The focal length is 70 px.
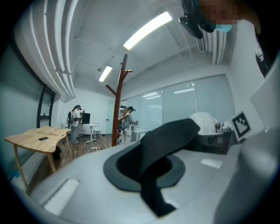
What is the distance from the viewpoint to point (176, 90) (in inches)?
86.65

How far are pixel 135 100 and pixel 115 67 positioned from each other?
201.2cm

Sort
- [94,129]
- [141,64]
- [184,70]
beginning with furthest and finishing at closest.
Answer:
[94,129] > [141,64] > [184,70]

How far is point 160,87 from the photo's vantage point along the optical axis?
2656mm

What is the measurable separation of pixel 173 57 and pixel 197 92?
1976 mm

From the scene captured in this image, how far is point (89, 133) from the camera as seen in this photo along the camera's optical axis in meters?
3.18

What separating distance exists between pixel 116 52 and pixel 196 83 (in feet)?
10.15

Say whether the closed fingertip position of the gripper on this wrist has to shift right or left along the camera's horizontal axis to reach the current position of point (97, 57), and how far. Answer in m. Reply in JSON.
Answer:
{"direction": "left", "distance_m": 1.818}

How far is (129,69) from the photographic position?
9.861 ft

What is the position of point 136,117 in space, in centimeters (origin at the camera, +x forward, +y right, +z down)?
(336.0, -21.8, 36.8)

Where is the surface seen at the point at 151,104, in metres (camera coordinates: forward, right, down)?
(2.864, 0.467, -0.263)

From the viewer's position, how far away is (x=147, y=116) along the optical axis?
2.87 metres

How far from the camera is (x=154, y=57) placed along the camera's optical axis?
2.25 metres

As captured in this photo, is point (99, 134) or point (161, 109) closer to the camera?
point (161, 109)

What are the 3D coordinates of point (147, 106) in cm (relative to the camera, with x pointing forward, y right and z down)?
(297.9, 32.5, -17.3)

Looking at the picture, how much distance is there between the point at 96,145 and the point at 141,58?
4.07m

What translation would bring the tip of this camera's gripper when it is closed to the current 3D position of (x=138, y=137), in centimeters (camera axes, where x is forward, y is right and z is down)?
(202.2, -6.2, 85.5)

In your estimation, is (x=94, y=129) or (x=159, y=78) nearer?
(x=159, y=78)

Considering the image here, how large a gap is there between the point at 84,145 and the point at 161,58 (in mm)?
4763

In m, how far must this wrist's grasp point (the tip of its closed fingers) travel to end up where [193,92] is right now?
2.47

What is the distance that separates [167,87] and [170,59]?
1481 millimetres

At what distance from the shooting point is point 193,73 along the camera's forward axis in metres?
1.78

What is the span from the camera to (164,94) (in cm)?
249.9

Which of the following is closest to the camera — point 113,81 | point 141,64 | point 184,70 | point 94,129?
point 184,70

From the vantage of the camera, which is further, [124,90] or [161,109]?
[124,90]

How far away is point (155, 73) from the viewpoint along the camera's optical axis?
2.97 m

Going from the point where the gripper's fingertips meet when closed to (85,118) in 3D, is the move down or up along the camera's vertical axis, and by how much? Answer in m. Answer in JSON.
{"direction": "down", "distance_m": 0.315}
